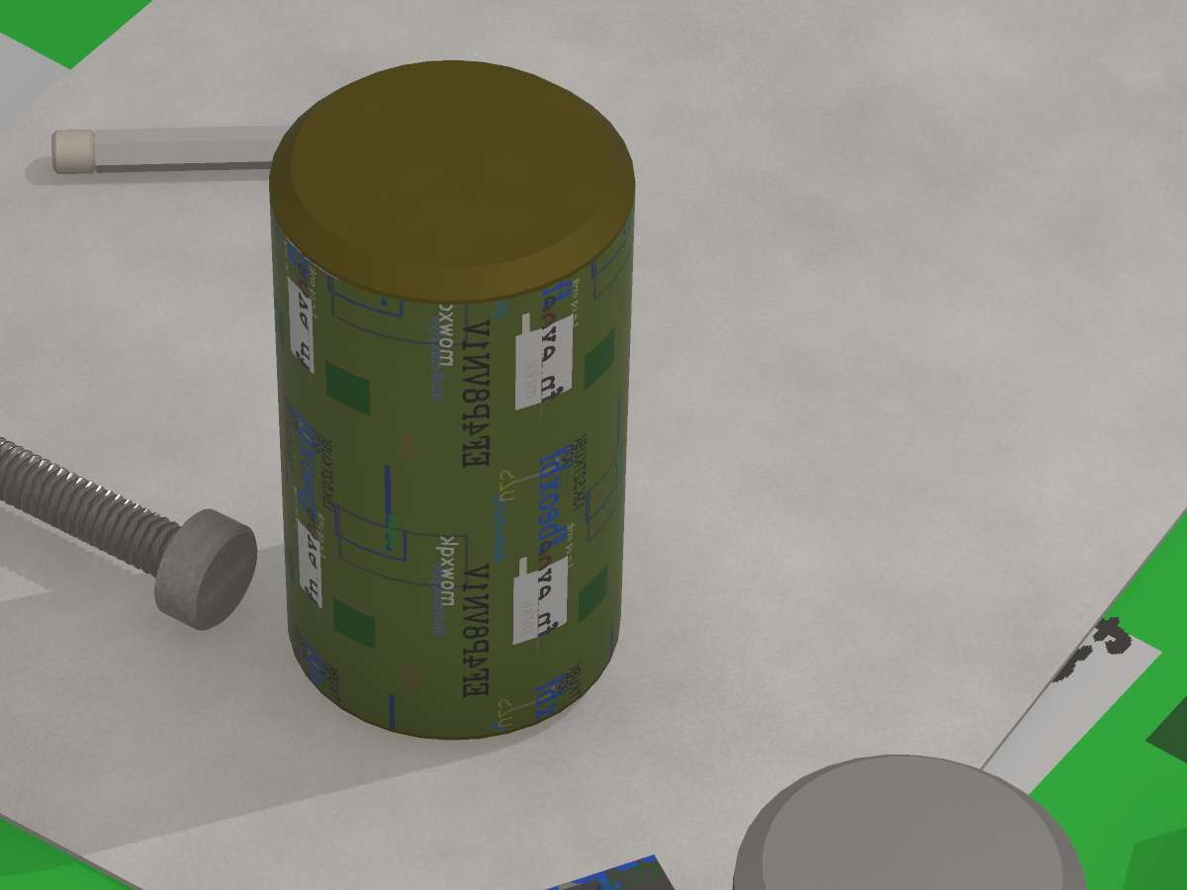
[request] distance from the can at (453, 395) to pixel (763, 646), in millimeters? Number only.
[reply] 117
[request] From the camera, how far is the can at (453, 395), in millimeters? Number only.
[reply] 776
[request] Pixel (310, 324) — depth, in millimeters? Number only.
[reply] 780
